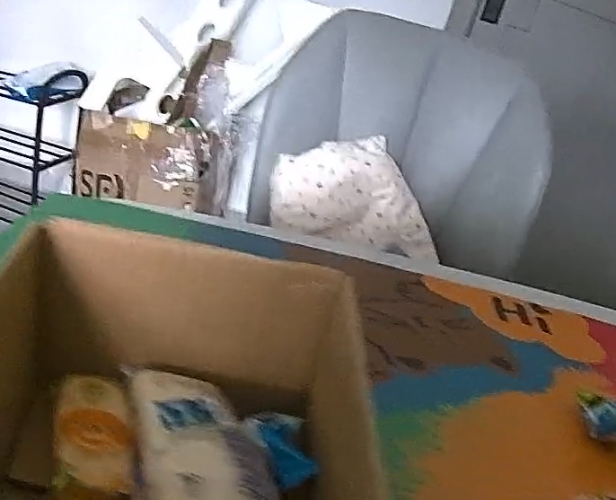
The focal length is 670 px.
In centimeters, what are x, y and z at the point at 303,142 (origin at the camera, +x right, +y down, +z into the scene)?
(-1.2, -17.4, 107.7)

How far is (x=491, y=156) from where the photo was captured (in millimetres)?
1074

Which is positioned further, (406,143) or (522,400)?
(406,143)

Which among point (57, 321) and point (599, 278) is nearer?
point (57, 321)

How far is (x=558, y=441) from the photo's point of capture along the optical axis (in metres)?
0.399

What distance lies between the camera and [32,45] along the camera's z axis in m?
2.071

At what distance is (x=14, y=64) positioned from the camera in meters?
2.106

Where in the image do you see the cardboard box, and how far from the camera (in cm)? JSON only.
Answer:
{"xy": [362, 407], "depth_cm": 23.4}

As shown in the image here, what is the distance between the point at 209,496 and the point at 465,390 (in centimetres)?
24.9

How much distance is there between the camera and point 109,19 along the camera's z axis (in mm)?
2000

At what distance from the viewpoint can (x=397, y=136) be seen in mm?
1126

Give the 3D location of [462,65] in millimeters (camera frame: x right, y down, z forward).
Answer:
(253, -323, 1105)

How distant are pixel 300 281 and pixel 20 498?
6.63 inches

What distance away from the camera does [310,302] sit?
324 mm

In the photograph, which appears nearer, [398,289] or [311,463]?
[311,463]

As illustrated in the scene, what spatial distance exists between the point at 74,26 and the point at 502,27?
133.9 cm

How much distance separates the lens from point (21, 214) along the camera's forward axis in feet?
6.854

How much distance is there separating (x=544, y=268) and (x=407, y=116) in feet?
3.941
